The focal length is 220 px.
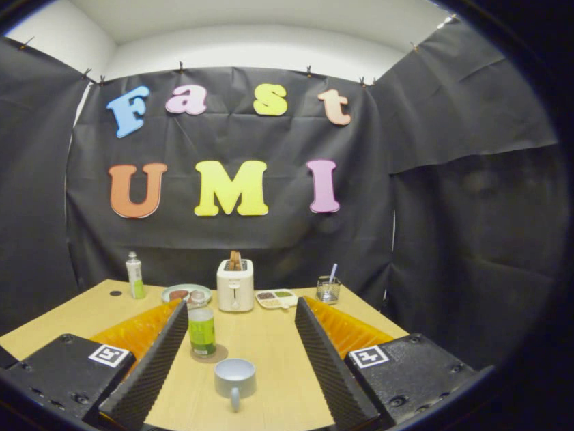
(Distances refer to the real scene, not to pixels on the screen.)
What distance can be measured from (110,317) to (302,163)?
3.690ft

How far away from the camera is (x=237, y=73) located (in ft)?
3.359

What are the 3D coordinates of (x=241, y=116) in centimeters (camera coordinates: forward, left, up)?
(103.1, 21.5, 59.9)

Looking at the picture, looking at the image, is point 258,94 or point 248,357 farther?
point 258,94

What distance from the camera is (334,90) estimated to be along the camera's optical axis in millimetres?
1161

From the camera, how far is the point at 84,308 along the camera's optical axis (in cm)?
43.6

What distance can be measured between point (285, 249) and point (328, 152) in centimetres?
61.9

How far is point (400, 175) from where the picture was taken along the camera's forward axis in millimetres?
1080

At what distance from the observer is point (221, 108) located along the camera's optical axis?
3.289 feet

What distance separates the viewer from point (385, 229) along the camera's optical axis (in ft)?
3.751

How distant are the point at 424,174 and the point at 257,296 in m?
0.999

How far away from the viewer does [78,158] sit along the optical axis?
71.2 cm

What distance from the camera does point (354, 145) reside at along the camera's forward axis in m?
1.142

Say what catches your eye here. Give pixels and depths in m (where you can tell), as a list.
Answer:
- tall white-and-green bottle (135, 275): 0.643 m
- straw (333, 272): 0.834 m
- small divided tray (276, 298): 0.774 m
- green label (202, 330): 0.389 m
- grey cup (235, 376): 0.261 m
- wooden table (282, 381)

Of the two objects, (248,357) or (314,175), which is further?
(314,175)

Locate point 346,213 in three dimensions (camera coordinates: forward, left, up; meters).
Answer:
(1.130, -0.314, 0.012)

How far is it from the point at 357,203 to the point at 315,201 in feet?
0.811

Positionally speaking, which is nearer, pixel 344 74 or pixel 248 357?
pixel 248 357
